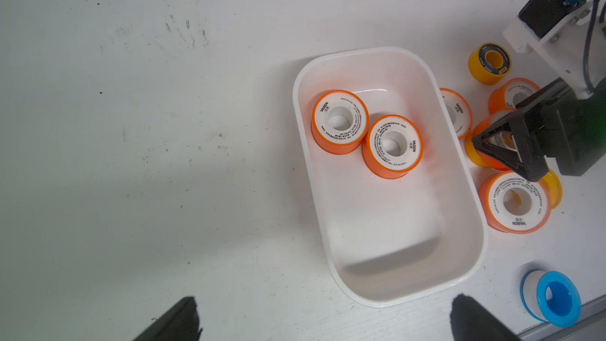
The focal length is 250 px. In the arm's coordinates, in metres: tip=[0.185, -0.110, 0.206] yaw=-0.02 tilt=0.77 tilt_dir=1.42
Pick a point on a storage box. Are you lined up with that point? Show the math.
Storage box: at (406, 296)
Going straight down, the gripper lands at: (311, 267)
Gap right in the image ≈ 0.082 m
Gap up in the image ≈ -0.019 m
Image right, in the arm's axes = (cos(yaw), sin(yaw)) = (cos(-0.02), sin(-0.02)) = (1.000, -0.020)
Image up, in the arm's axes = (-sin(yaw), cos(yaw)) = (0.020, 1.000)
Move = gap right × image right + gap up × image up = 0.082 × (1.000, -0.020) + (-0.019) × (0.020, 1.000) = (0.082, -0.021) m
Goal = tip + move = (0.185, -0.110) + (0.082, -0.021) = (0.267, -0.131) m
Length of the move = √(0.082² + (-0.021)²) = 0.085 m
Lined up (within 0.02 m)? 0.085 ≥ 0.02, so no
